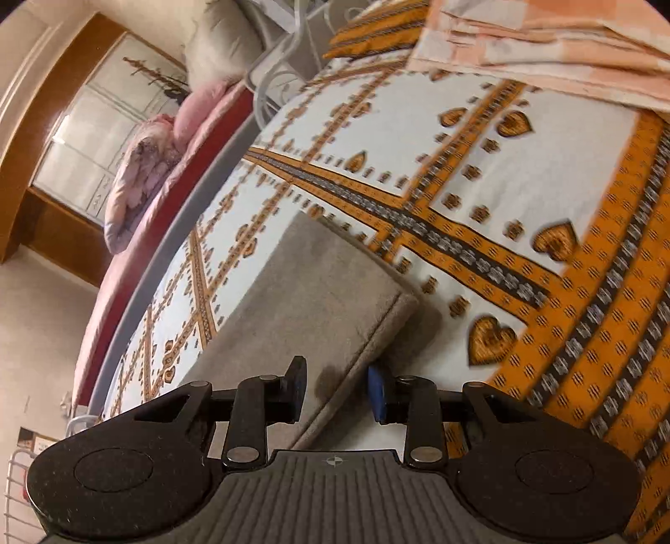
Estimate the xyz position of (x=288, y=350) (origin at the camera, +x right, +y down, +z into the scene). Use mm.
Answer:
(-28, 36, 181)

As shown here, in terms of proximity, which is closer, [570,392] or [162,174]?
[570,392]

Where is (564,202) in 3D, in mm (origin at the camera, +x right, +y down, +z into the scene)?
(122, -46, 130)

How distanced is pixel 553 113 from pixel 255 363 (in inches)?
10.55

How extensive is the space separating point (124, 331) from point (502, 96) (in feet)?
4.772

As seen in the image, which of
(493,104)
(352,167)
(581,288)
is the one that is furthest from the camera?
(352,167)

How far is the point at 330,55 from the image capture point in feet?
1.602

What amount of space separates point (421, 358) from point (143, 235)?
48.89 inches

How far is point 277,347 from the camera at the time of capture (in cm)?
18.9

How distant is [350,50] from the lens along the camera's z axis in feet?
1.464

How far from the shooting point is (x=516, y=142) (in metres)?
0.165

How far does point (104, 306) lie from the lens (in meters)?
1.153

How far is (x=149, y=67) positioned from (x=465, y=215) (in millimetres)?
3984

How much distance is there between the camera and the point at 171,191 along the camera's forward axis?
3.424 feet

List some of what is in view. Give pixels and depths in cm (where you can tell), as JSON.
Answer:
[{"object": "folded peach-checked cloth", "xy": [544, 45]}, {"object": "pants", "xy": [310, 301], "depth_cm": 19.6}]

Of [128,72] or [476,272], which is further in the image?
[128,72]

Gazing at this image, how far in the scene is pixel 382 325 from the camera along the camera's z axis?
15.6 cm

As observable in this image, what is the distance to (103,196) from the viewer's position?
2927 mm
